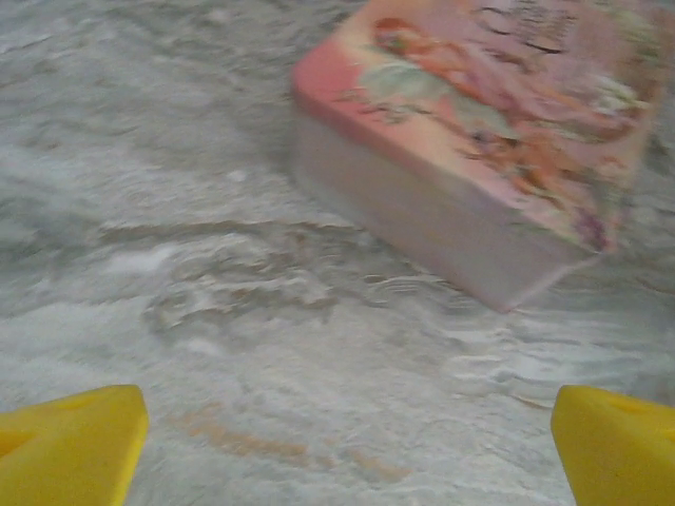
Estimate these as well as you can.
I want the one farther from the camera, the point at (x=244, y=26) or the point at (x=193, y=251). the point at (x=244, y=26)
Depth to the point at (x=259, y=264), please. 25.1 cm
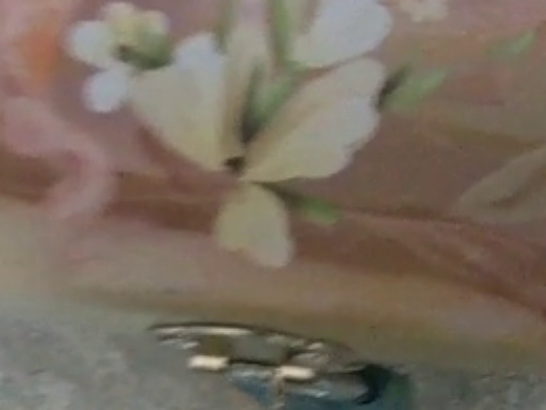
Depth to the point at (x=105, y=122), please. 9.2 cm
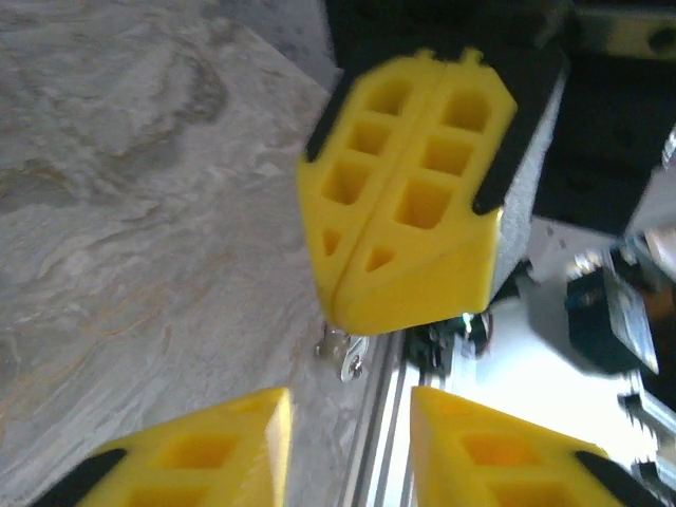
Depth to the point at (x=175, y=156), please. 42.7 cm
